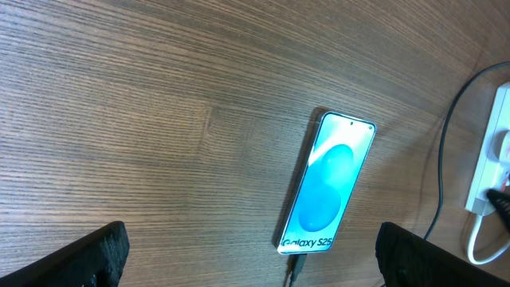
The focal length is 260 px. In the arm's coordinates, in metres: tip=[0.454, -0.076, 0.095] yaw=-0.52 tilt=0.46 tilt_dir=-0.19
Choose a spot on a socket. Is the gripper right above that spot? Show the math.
Socket: pixel (491, 171)
Spot straight below the gripper: (191, 148)
Offset right in the image ≈ 0.423 m
Offset up in the image ≈ -0.087 m
Image right, in the arm's axes = (cos(yaw), sin(yaw)) = (cos(-0.52), sin(-0.52)) = (0.868, -0.497)
Image up, in the arm's axes = (-sin(yaw), cos(yaw)) = (0.497, 0.868)
Move = offset right × image right + offset up × image up = 0.423 × (0.868, -0.497) + (-0.087) × (0.497, 0.868) = (0.324, -0.286) m
Target = tip + move = (0.454, -0.076) + (0.324, -0.286) = (0.778, -0.362) m
Length of the move = √(0.324² + (-0.286)²) = 0.432 m
Lined up (within 0.02 m)? 0.432 ≥ 0.02, so no
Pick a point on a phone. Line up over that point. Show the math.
Phone: pixel (346, 132)
Spot straight below the gripper: (191, 148)
Offset right in the image ≈ 0.137 m
Offset up in the image ≈ 0.000 m
Image right, in the arm's axes = (cos(yaw), sin(yaw)) = (cos(-0.52), sin(-0.52)) = (0.868, -0.497)
Image up, in the arm's axes = (-sin(yaw), cos(yaw)) = (0.497, 0.868)
Move = offset right × image right + offset up × image up = 0.137 × (0.868, -0.497) + 0.000 × (0.497, 0.868) = (0.119, -0.068) m
Target = tip + move = (0.454, -0.076) + (0.119, -0.068) = (0.573, -0.144) m
Length of the move = √(0.119² + (-0.068)²) = 0.137 m
Lined up before the move (within 0.02 m)? 0.137 ≥ 0.02, so no
